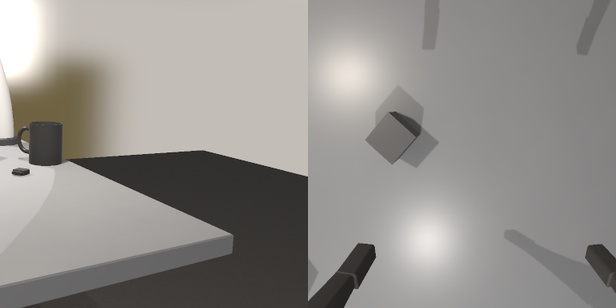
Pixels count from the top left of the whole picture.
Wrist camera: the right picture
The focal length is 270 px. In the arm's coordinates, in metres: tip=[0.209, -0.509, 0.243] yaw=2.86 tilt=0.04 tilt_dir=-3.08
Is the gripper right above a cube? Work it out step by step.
Cube: at (392, 136)
Going straight down, the gripper lands at: (467, 178)
Gap right in the picture ≈ -0.070 m
Gap up in the picture ≈ 0.045 m
Picture right, in the arm's axes = (cos(yaw), sin(yaw)) = (cos(2.86), sin(2.86)) = (-0.961, 0.278)
Picture up, in the arm's axes = (-sin(yaw), cos(yaw)) = (-0.278, -0.961)
Move = gap right × picture right + gap up × picture up = -0.070 × (-0.961, 0.278) + 0.045 × (-0.278, -0.961) = (0.055, -0.063) m
New position = tip + move = (0.209, -0.509) + (0.055, -0.063) = (0.264, -0.572) m
Distance to move = √(0.055² + (-0.063)²) = 0.084 m
Lined up (within 0.02 m)? 0.084 ≥ 0.02, so no
